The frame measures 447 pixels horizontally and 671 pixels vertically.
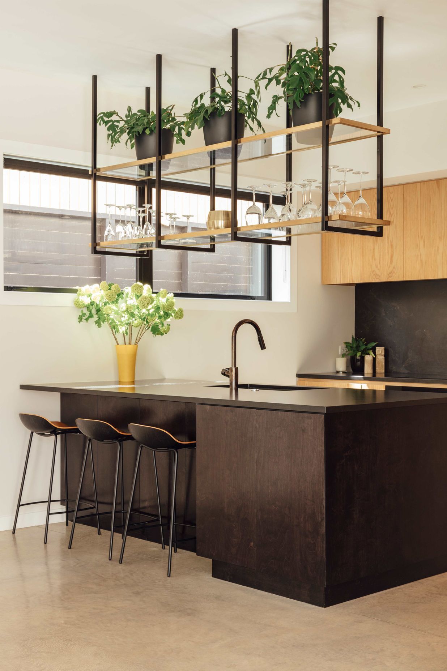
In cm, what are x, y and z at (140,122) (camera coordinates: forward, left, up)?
(482, 53, 136)

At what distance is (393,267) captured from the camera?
658cm

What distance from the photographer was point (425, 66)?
4941 millimetres

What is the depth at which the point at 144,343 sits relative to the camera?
5.79 metres

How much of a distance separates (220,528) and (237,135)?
2.17 m

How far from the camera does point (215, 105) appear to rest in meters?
4.38

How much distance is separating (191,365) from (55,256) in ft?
4.60

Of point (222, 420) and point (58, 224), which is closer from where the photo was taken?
point (222, 420)

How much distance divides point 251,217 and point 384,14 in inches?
51.3

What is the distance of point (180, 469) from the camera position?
4.44m

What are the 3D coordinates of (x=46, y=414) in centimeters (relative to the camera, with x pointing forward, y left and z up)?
(532, 124, -56)

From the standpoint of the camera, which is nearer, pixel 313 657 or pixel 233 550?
pixel 313 657

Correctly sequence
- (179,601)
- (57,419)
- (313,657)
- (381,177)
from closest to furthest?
(313,657)
(179,601)
(381,177)
(57,419)

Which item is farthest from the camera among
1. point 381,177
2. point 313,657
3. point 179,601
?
point 381,177

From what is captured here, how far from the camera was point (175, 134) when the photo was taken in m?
4.84

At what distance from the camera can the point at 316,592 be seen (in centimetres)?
346

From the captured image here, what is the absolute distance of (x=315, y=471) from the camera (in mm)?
3396

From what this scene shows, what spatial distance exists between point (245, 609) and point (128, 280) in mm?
3093

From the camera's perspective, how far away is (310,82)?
3912mm

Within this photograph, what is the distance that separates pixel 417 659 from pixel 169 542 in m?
1.47

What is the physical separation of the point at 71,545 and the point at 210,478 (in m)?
1.25

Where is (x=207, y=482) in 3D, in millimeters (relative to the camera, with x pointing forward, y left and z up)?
(3881, 80, -753)

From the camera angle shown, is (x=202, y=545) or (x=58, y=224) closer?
(x=202, y=545)
